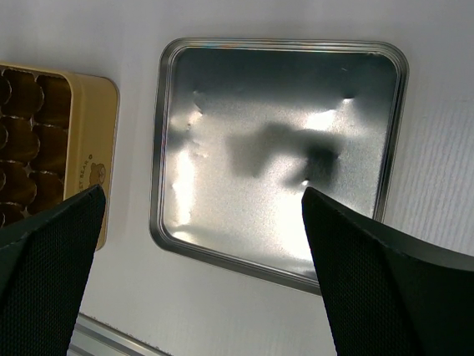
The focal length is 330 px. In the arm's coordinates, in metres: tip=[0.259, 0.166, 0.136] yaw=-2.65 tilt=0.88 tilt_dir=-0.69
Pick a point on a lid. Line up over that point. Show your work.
Lid: at (274, 147)
Where the gripper would land: (268, 167)
Offset right in the picture ≈ 0.004 m
Offset up in the picture ≈ 0.016 m
Picture right, in the arm's axes = (cos(yaw), sin(yaw)) = (cos(-2.65), sin(-2.65)) = (-0.882, -0.472)
Picture up, in the arm's axes = (-sin(yaw), cos(yaw)) = (0.472, -0.882)
Move = offset right · picture right + offset up · picture up = 0.004 · (-0.882, -0.472) + 0.016 · (0.472, -0.882) = (0.004, -0.016) m
New position = tip + move = (0.259, 0.166) + (0.004, -0.016) = (0.263, 0.150) m
Length of the move = √(0.004² + (-0.016)²) = 0.016 m
Lined up before the move (within 0.02 m)? 0.016 < 0.02, so yes
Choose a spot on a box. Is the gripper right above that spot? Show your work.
Box: at (90, 122)
Where the gripper would land: (268, 167)
Offset right in the picture ≈ -0.147 m
Offset up in the picture ≈ 0.035 m
Picture right, in the arm's axes = (cos(yaw), sin(yaw)) = (cos(-2.65), sin(-2.65)) = (-0.882, -0.472)
Picture up, in the arm's axes = (-sin(yaw), cos(yaw)) = (0.472, -0.882)
Move = offset right · picture right + offset up · picture up = -0.147 · (-0.882, -0.472) + 0.035 · (0.472, -0.882) = (0.146, 0.039) m
New position = tip + move = (0.259, 0.166) + (0.146, 0.039) = (0.405, 0.205) m
Length of the move = √(0.146² + 0.039²) = 0.151 m
Lined up (within 0.02 m)? 0.151 ≥ 0.02, so no
